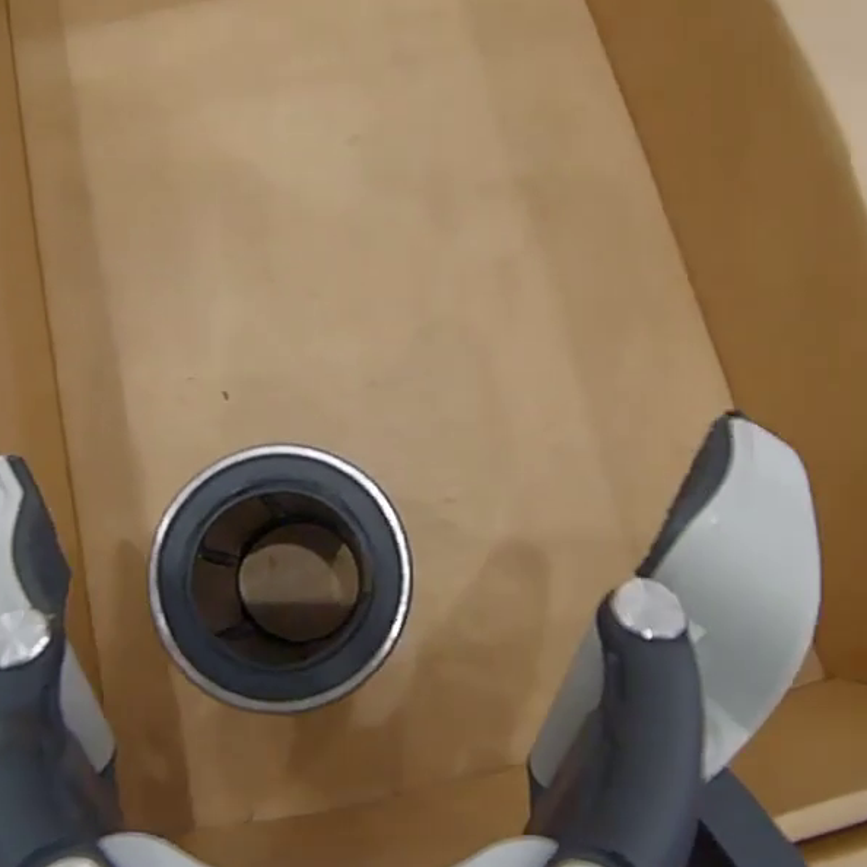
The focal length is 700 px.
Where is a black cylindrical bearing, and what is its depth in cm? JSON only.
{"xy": [283, 555], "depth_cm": 19.1}
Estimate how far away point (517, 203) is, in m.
0.22
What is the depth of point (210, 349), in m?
0.21
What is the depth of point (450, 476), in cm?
20.6
